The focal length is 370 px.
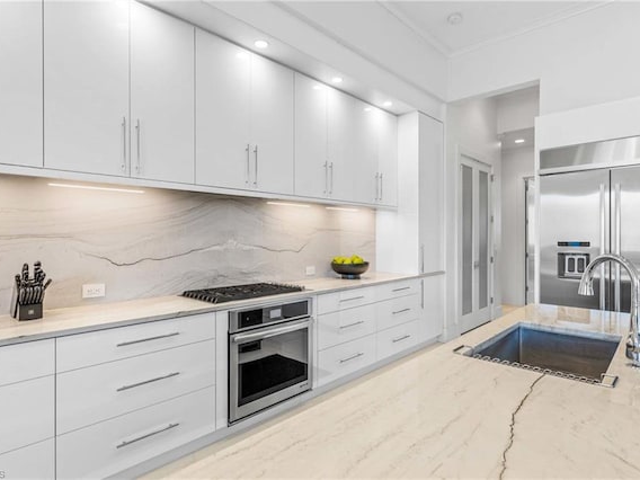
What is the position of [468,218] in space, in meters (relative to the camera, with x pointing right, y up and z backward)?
(1.91, 0.28, -4.85)

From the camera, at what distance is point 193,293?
2496mm

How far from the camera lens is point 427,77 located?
13.3ft

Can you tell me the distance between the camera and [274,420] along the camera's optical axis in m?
2.52

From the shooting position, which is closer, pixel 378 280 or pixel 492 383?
pixel 492 383

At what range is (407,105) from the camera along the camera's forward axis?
3.85 meters

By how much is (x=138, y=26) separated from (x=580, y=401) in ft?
8.45

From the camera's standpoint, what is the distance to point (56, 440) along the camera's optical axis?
5.31 ft

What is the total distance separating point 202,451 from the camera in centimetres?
215

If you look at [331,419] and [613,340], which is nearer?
[331,419]

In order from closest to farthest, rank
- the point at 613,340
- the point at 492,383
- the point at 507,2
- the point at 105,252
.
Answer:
the point at 492,383 → the point at 613,340 → the point at 105,252 → the point at 507,2

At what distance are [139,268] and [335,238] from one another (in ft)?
6.34

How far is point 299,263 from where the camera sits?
343 centimetres

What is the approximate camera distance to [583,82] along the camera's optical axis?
3.55 m

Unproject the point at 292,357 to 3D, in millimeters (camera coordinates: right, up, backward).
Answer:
(-196, -835, -2651)

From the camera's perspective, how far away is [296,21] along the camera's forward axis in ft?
8.80

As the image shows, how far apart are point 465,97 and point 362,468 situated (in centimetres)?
445

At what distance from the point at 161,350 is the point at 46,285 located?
0.64 m

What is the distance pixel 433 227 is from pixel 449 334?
130 centimetres

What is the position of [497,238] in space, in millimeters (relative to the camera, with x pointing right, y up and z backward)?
(2818, 28, -5968)

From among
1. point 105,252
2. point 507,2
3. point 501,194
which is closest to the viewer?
point 105,252

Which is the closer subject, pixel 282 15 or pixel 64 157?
pixel 64 157

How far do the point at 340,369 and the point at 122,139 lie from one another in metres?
2.26
